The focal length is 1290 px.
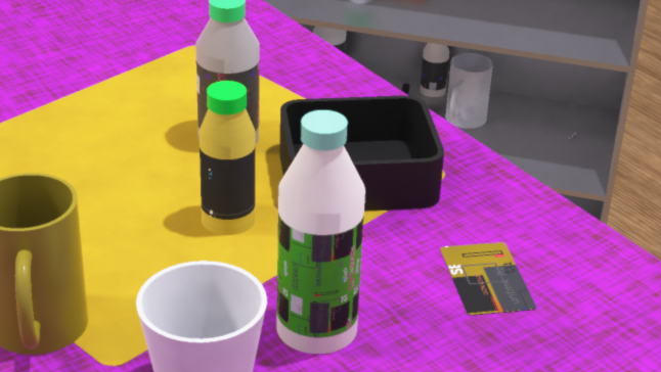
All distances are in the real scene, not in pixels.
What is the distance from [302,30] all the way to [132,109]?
233mm

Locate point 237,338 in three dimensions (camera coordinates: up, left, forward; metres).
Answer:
(-0.096, 0.058, 0.811)

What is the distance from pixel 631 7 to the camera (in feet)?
7.303

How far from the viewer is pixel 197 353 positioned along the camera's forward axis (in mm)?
808

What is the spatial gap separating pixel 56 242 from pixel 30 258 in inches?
0.90

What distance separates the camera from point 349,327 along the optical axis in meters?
0.919

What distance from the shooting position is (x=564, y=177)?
2225 millimetres

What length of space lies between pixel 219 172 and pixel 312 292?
0.522 ft

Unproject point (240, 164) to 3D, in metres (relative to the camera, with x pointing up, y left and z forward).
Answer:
(0.017, 0.069, 1.001)

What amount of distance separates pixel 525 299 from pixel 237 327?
23.2 cm

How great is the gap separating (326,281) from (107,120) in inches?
14.87

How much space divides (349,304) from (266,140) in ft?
0.947

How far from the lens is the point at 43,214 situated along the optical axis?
0.922 m

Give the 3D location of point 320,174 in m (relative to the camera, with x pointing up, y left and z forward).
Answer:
(0.008, 0.006, 0.848)

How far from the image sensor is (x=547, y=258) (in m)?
1.024

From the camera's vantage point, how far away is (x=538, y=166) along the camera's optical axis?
2.253 meters

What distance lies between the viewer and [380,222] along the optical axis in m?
1.057

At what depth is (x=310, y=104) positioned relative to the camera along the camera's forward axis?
3.697 feet
